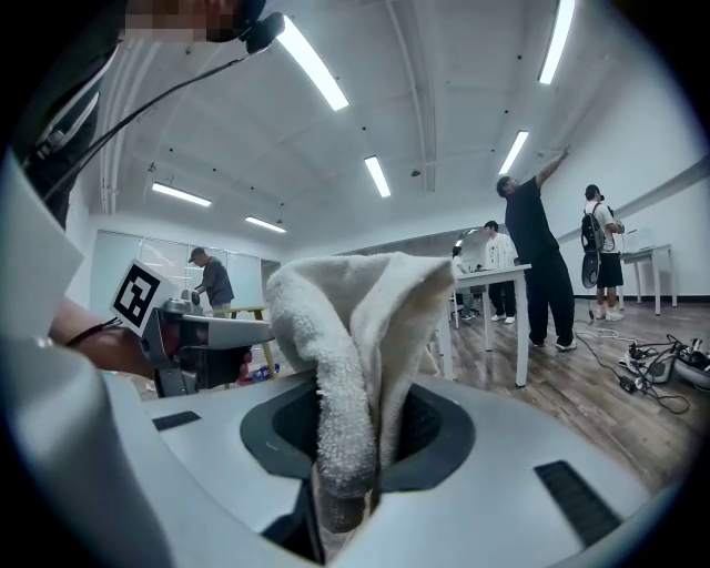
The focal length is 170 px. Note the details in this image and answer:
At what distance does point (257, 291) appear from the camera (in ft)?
15.383

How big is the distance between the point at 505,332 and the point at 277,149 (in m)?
4.866

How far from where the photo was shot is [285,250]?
589.6 centimetres

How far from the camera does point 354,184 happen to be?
12.899 ft

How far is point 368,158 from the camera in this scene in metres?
2.214

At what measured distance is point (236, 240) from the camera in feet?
13.629

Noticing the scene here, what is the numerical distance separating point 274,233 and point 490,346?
6.379 m

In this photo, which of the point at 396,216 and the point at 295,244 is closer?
the point at 396,216

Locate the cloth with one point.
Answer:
(356, 323)

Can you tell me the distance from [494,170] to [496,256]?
111.60 inches

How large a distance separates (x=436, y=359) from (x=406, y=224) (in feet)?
12.260

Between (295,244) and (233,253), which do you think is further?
(295,244)

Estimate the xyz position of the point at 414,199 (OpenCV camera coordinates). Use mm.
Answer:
(1568, -2408, 4215)

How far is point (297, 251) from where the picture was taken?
5679 millimetres

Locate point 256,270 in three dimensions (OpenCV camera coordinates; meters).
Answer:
(-3.135, -0.489, 4.736)

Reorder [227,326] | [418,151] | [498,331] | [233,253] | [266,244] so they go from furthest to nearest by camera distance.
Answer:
1. [266,244]
2. [233,253]
3. [418,151]
4. [498,331]
5. [227,326]

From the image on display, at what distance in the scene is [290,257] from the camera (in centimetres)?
583.1

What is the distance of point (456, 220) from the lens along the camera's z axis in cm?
380.5
